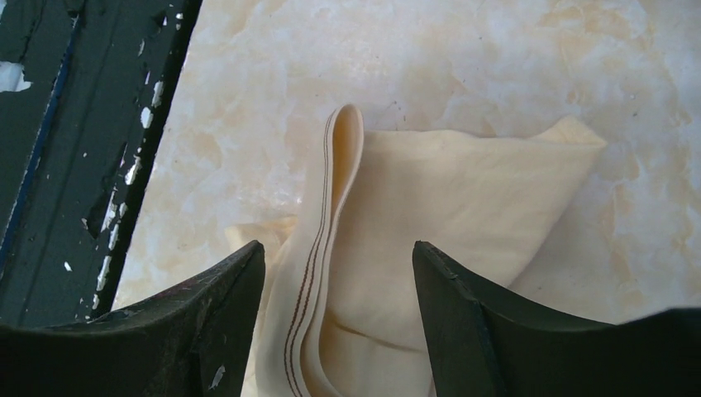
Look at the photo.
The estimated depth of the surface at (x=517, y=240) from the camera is 17.0 centimeters.
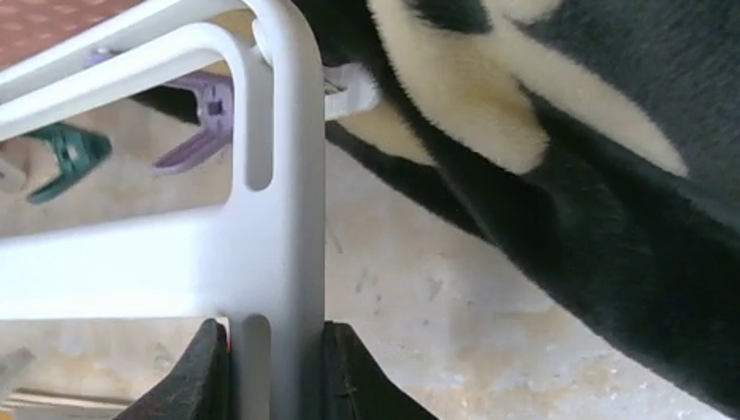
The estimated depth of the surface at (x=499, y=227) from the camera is 19.3 centimeters.
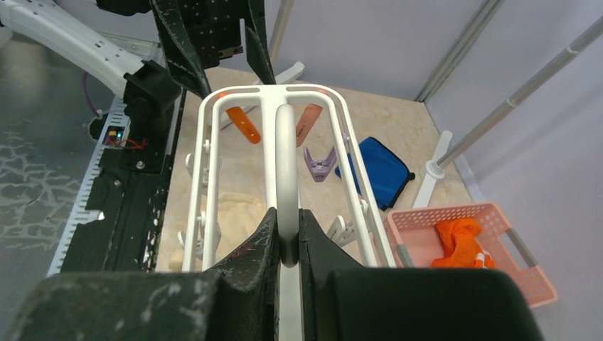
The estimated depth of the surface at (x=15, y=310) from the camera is 39.0 centimeters.
